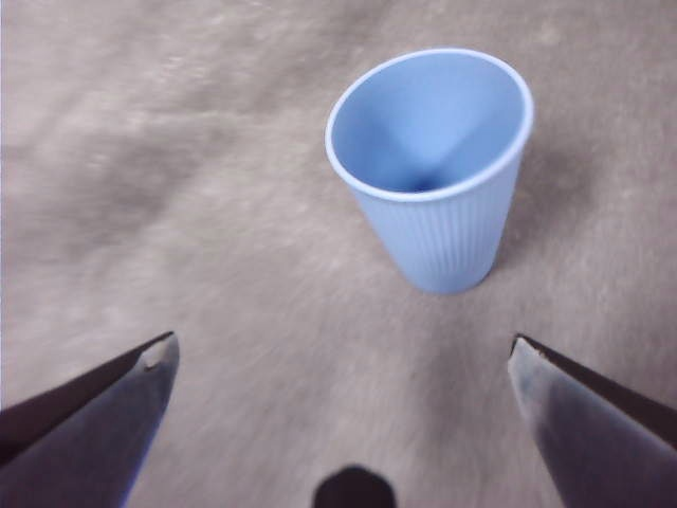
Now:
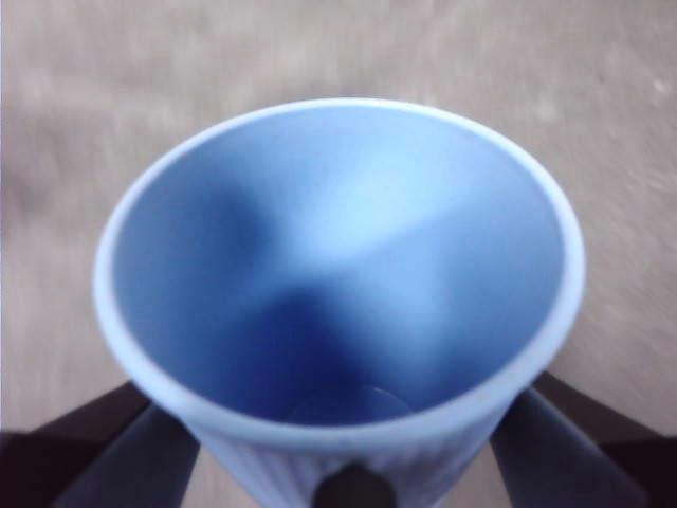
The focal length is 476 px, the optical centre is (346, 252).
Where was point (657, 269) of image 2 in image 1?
[662, 147]
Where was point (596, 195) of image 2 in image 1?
[601, 97]
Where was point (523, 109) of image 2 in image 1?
[527, 38]
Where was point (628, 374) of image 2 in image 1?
[640, 236]
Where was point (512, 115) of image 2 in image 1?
[518, 46]
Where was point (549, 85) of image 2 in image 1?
[550, 11]
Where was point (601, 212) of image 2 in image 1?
[607, 110]
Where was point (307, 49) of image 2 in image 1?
[333, 36]
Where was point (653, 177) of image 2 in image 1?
[654, 69]
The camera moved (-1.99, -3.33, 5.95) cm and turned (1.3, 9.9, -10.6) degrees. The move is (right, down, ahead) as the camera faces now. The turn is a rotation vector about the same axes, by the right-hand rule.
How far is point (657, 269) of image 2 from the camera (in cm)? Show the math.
Same point in image 1: (662, 147)
Lens distortion: small
Without the rotation = (662, 147) rotated by (-1.3, -9.9, 10.6) degrees = (565, 214)
Disparity in x = 565 - 657 = -92 px
Pixels from centre = 565 - 346 = 219 px
Depth = (focal length · move right - pixels from centre · move ahead) / disparity = (476 · (-1.99) - 219 · 5.95) / (-92) = (-947.24 - 1303.05) / (-92) = -2250.29 / (-92) = 24.5 cm
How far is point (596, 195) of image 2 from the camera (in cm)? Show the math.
Same point in image 1: (601, 97)
Lens distortion: small
Without the rotation = (601, 97) rotated by (-1.3, -9.9, 10.6) degrees = (523, 158)
Disparity in x = 523 - 596 = -73 px
Pixels from centre = 523 - 346 = 177 px
Depth = (focal length · move right - pixels from centre · move ahead) / disparity = (476 · (-1.99) - 177 · 5.95) / (-73) = (-947.24 - 1053.15) / (-73) = -2000.39 / (-73) = 27.4 cm
